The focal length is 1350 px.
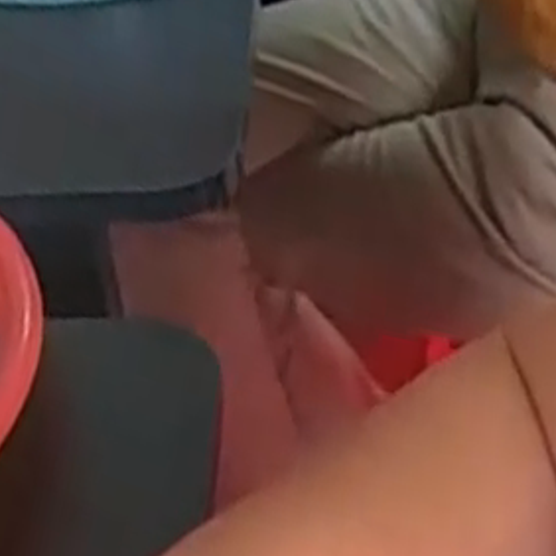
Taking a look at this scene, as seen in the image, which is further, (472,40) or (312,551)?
(472,40)

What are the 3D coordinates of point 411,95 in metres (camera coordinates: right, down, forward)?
(0.085, -0.116, 0.878)

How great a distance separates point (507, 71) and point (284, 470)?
31.5 centimetres

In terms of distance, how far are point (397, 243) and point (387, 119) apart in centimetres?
11.1

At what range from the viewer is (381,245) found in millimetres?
818

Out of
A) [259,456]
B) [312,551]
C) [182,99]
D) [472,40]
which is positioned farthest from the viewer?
[259,456]

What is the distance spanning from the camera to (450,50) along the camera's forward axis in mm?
855

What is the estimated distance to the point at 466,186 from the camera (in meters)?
0.788

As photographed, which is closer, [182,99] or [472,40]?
[182,99]

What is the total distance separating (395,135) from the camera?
83.3 cm

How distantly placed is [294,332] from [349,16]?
8.88 inches

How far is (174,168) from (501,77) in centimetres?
27.1

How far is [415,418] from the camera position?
0.339 metres

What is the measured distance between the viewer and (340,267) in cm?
85.4

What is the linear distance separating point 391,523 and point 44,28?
39.5 cm

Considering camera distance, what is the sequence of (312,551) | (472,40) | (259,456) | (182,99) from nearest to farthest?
(312,551)
(182,99)
(472,40)
(259,456)

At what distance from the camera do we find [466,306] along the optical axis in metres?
0.832

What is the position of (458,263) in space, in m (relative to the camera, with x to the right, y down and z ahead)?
(0.106, -0.008, 0.801)

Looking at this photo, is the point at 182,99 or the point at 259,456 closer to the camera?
the point at 182,99

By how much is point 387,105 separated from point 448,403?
55.8cm

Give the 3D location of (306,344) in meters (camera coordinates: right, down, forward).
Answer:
(0.021, 0.049, 0.994)

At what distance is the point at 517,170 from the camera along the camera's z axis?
76.9 cm
